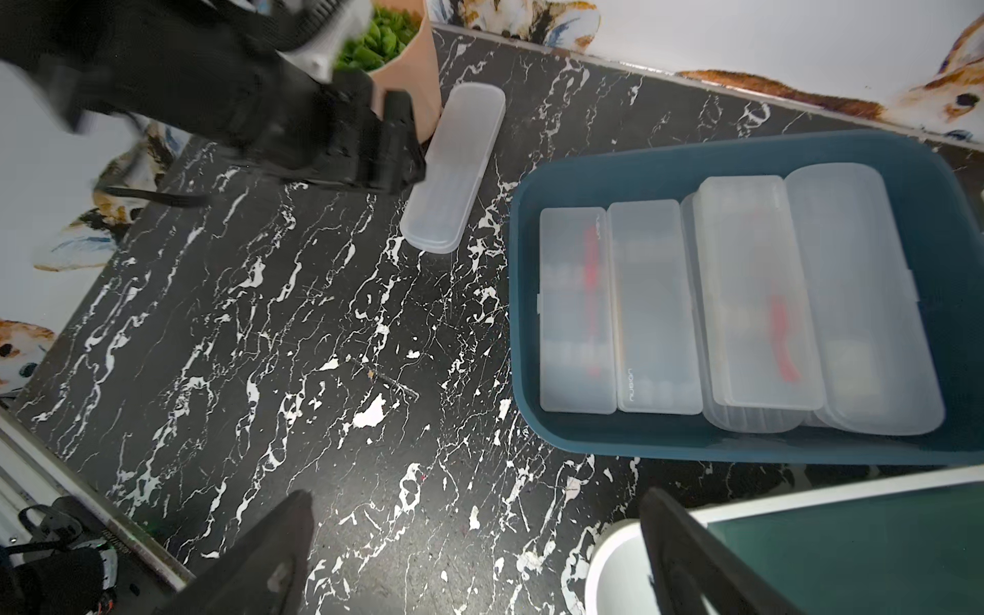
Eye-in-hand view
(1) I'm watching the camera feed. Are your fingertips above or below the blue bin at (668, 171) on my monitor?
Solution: below
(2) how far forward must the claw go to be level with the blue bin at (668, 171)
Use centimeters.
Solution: 29.1 centimeters
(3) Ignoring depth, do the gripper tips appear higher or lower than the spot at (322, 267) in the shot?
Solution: lower
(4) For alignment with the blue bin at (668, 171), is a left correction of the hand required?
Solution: nope
